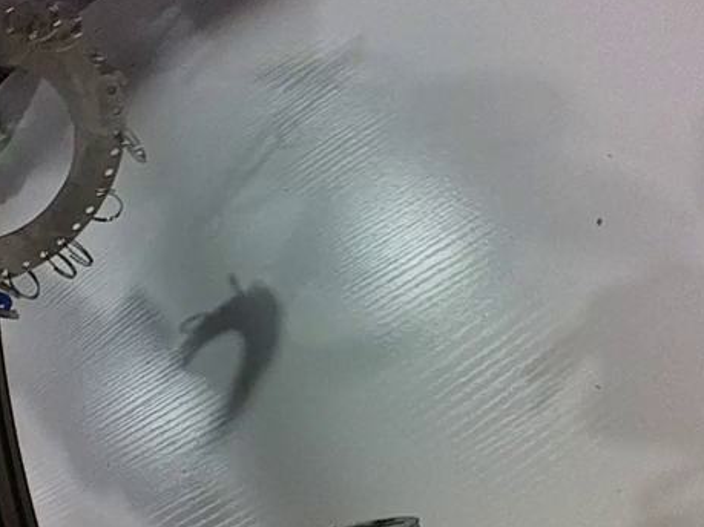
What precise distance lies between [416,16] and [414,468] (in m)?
0.299

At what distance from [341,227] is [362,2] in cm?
19.7

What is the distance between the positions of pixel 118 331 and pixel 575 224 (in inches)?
11.34

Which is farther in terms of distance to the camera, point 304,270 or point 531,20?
point 531,20

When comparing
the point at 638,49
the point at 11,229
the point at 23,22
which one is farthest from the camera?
the point at 11,229

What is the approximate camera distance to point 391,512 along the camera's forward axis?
231 millimetres

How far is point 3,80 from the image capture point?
1.820ft

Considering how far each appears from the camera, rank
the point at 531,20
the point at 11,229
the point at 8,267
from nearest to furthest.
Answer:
the point at 8,267
the point at 531,20
the point at 11,229

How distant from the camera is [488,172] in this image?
284 mm

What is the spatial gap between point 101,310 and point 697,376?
363mm

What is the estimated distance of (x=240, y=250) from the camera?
1.039 ft

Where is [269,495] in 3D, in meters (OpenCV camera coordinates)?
(-0.043, 0.120, 0.252)

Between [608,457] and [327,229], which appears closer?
[608,457]

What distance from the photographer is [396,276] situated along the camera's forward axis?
27.8 cm

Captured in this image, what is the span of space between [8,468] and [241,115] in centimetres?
31.9

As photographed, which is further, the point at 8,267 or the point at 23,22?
the point at 8,267

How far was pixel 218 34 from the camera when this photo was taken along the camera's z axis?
0.415 metres

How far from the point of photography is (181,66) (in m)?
0.414

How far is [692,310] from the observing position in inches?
8.69

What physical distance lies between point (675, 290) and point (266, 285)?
0.223 metres

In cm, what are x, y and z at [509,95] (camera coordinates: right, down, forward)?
(9.6, -10.2, 29.9)

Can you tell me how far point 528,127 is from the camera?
0.287 m

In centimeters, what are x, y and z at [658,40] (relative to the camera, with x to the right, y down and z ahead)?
(19.9, -14.6, 28.1)
